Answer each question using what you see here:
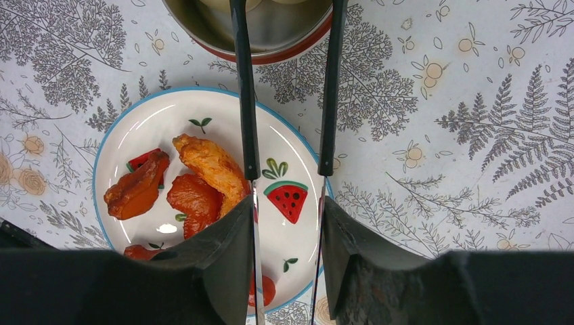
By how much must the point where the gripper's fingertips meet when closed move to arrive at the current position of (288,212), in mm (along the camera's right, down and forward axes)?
(0, 20, 92)

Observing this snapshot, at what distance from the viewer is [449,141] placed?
8.43 inches

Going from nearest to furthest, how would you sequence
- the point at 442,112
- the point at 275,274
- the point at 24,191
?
the point at 442,112, the point at 275,274, the point at 24,191

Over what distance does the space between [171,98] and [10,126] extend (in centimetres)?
17.6

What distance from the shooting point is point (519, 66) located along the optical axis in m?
0.193

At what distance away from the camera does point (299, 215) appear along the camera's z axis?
24.0 centimetres

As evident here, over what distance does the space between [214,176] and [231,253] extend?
0.455 ft

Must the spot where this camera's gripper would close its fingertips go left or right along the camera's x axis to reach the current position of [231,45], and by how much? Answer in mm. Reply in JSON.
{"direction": "left", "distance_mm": 33}

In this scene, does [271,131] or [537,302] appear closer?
[537,302]

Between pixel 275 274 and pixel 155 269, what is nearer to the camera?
pixel 155 269

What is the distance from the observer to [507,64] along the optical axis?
194 mm

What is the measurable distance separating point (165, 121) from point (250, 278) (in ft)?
0.522

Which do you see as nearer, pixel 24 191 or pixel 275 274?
pixel 275 274

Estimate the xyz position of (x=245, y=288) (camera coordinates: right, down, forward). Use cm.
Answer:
(-1.6, 4.5, 10.7)

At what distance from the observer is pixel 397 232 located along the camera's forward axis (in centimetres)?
24.1

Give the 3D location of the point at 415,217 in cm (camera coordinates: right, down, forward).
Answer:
(10.1, 4.1, 23.5)

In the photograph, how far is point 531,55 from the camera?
190 millimetres

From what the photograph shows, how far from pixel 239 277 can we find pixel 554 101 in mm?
235

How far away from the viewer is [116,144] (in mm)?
234

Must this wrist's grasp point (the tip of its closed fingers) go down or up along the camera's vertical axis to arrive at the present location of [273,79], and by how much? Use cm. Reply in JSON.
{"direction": "up", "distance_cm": 8.3}

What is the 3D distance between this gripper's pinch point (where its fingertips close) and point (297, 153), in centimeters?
7.6

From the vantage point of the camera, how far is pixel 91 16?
22.3cm

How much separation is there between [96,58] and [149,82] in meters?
0.048

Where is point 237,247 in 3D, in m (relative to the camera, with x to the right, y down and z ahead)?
(-0.016, 0.025, 0.091)

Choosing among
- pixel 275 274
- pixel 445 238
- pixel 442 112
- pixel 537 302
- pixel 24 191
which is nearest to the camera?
pixel 537 302

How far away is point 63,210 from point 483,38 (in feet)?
1.260

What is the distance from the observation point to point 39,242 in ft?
0.993
